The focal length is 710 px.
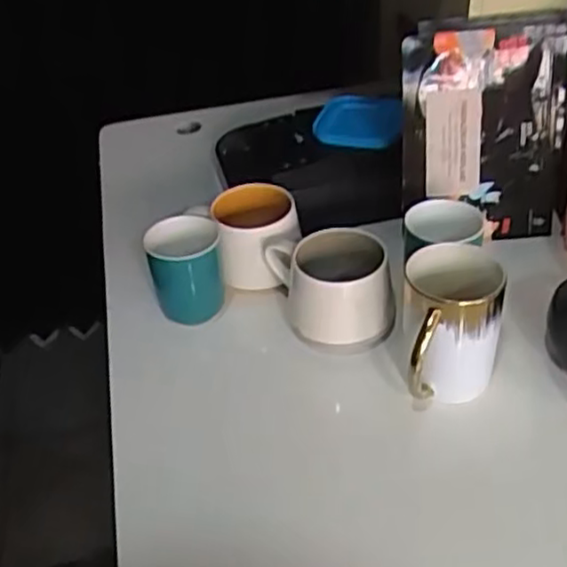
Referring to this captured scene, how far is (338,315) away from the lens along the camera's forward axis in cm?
57.6

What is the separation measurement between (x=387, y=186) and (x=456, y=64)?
0.128m

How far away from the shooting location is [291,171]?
2.453 feet

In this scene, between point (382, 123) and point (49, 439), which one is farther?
point (49, 439)

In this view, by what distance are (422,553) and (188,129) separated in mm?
646

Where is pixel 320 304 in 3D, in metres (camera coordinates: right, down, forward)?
(0.029, 0.017, 0.569)

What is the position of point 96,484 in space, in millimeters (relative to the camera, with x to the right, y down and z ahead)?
(-442, 476, 1672)

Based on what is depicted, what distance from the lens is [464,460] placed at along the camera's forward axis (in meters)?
0.546

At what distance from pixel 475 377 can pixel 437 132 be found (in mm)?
233

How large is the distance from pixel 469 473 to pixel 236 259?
0.264 meters

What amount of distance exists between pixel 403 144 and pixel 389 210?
0.238ft

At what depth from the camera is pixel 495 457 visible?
1.800 ft

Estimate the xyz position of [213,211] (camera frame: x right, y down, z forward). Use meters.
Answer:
(-0.064, -0.067, 0.651)

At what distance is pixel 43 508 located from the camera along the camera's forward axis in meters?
1.647

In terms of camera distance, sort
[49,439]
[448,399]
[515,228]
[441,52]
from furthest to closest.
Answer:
1. [49,439]
2. [515,228]
3. [441,52]
4. [448,399]

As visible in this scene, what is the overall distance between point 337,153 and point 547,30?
0.756ft

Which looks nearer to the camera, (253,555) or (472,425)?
(253,555)

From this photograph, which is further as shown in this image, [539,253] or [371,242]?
[539,253]

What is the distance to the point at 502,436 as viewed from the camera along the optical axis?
1.815 feet

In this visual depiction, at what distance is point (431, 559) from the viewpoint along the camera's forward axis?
0.499 metres

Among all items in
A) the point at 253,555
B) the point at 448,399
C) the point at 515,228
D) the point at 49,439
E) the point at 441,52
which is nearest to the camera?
the point at 253,555

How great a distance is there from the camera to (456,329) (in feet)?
1.643

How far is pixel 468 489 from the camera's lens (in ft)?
1.759
